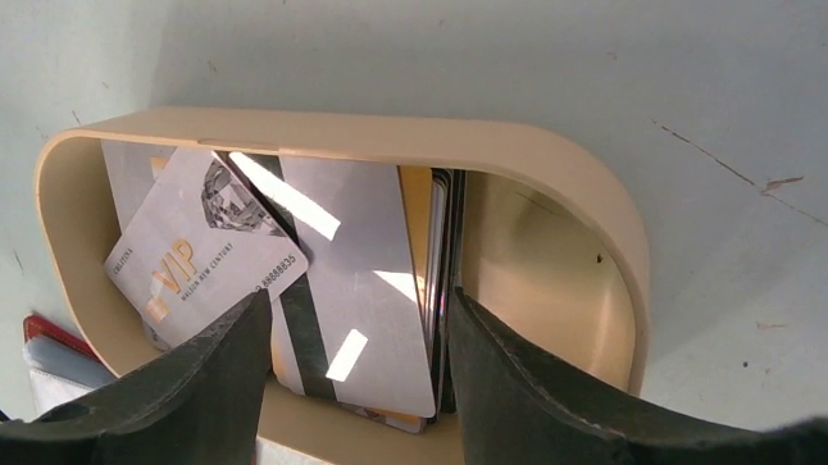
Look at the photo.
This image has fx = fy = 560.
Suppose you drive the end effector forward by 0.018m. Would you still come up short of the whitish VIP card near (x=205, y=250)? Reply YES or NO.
YES
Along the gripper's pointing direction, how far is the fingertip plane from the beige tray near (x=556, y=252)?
0.010m in the pointing direction.
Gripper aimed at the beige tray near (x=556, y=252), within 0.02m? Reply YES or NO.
NO
